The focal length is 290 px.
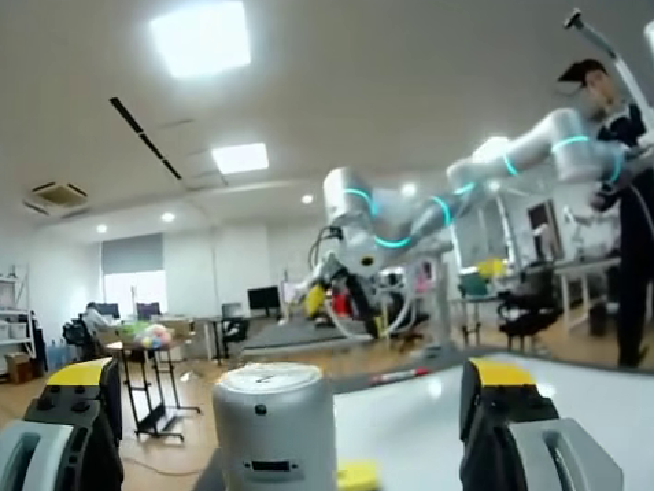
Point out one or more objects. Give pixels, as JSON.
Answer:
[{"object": "eraser", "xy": [358, 480]}, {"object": "probe", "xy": [273, 449]}]

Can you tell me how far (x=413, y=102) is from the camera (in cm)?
263.6

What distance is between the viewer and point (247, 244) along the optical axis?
5.08 meters

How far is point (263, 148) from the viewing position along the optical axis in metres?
3.14

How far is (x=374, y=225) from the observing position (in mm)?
627

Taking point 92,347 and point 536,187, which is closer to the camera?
point 92,347

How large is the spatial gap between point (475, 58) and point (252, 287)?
4.68 metres

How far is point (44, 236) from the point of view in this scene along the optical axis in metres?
3.11

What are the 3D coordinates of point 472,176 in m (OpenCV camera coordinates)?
(0.365, -0.168, 0.646)

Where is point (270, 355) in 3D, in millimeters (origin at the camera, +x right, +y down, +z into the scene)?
(-284, 582, 1428)

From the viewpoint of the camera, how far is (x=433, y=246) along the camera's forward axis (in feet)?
6.61

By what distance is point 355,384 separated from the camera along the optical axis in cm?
63.0

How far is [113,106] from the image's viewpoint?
5.671 feet

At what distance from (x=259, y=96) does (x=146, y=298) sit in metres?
4.27

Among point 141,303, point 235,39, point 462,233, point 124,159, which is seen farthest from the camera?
point 462,233

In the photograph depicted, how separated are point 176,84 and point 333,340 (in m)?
2.17

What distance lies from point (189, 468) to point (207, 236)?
425.6cm

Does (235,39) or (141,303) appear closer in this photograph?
(235,39)
